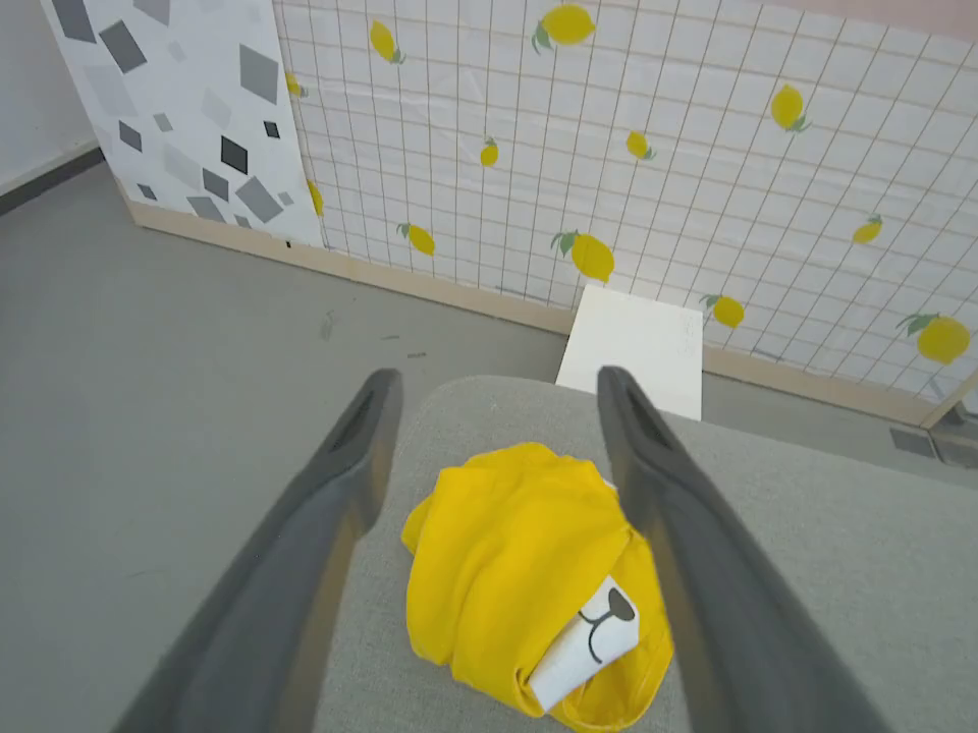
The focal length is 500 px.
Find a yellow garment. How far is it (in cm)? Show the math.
Pixel: (519, 536)
Opposite edges: (489, 695), (596, 470)
Span in pixels = sqrt((596 - 489)**2 + (695 - 470)**2) = 249 px
True span ~ 13.6 cm
Depth = focal length * true span / span in pixels = 500 * 13.6 / 249 = 27.3 cm
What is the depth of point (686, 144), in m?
0.72
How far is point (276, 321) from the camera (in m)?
1.04
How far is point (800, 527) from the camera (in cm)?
37.2
